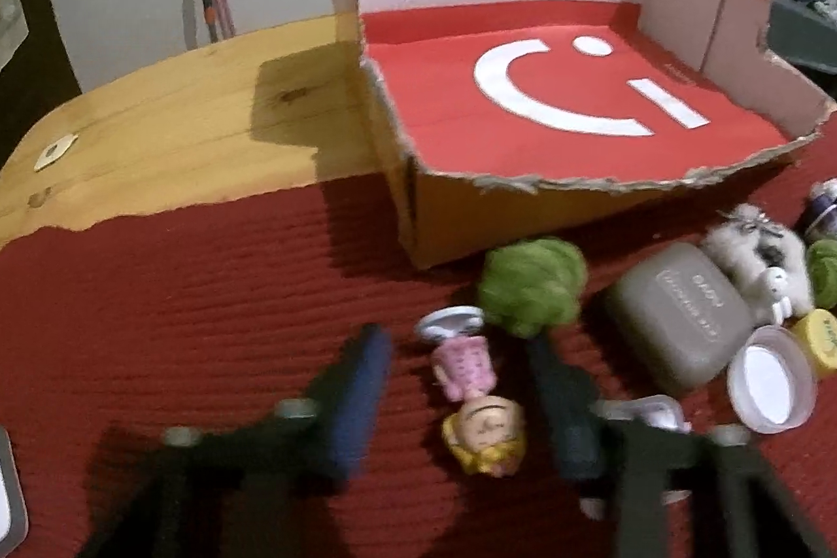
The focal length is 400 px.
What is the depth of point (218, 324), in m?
0.13
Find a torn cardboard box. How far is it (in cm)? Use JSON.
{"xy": [557, 69], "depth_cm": 25.6}
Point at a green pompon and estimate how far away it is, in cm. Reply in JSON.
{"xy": [531, 284], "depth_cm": 11.6}
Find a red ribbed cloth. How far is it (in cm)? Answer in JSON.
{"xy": [179, 352], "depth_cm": 11.7}
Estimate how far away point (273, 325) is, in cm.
12.8
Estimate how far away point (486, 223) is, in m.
0.13
